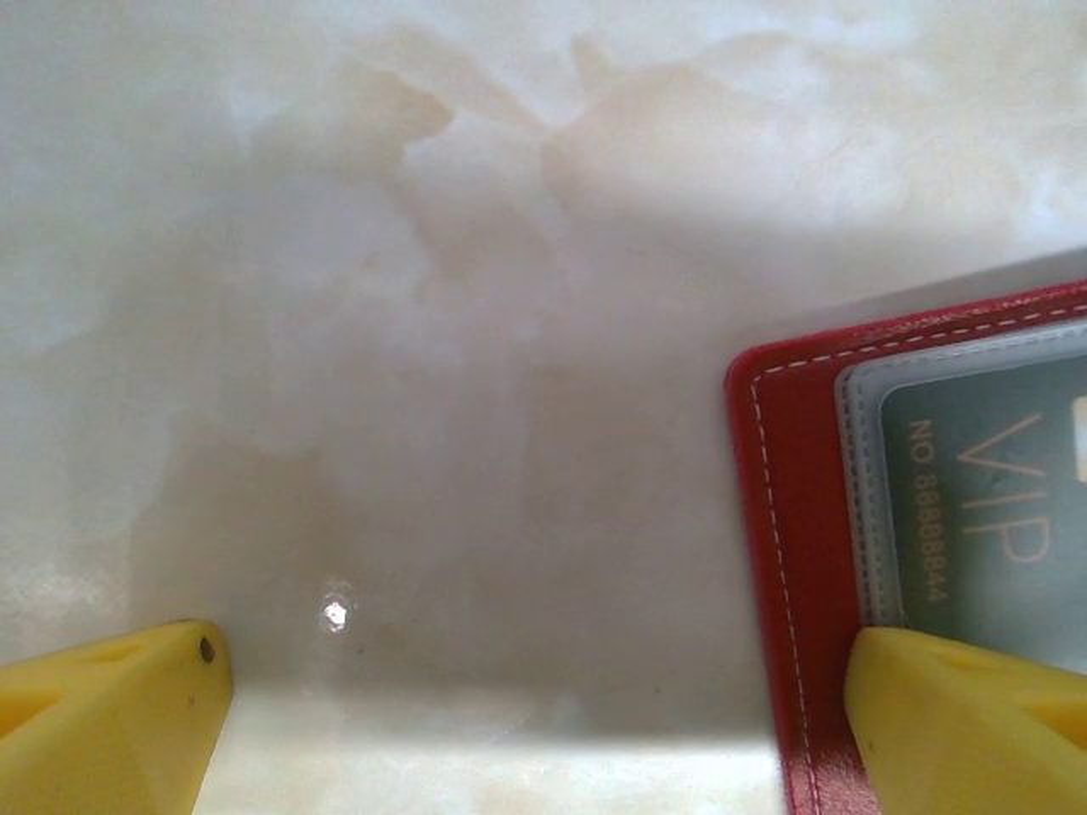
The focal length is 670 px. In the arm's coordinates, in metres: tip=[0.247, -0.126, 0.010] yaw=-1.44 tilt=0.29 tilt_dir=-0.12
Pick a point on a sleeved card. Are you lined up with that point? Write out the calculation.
Sleeved card: pixel (994, 510)
Where the gripper would land: (537, 650)
Gap right in the image: about 0.062 m
Gap up in the image: about 0.022 m
Image right, in the arm's axes = (cos(yaw), sin(yaw)) = (cos(-1.44), sin(-1.44)) = (0.130, -0.991)
Image up, in the arm's axes = (-sin(yaw), cos(yaw)) = (0.991, 0.130)
Move = gap right * image right + gap up * image up = 0.062 * (0.130, -0.991) + 0.022 * (0.991, 0.130) = (0.030, -0.059) m
Goal = tip + move = (0.247, -0.126) + (0.030, -0.059) = (0.277, -0.185) m
Length of the move = sqrt(0.030^2 + (-0.059)^2) = 0.066 m
Lined up (within 0.02 m)? 0.066 >= 0.02, so no
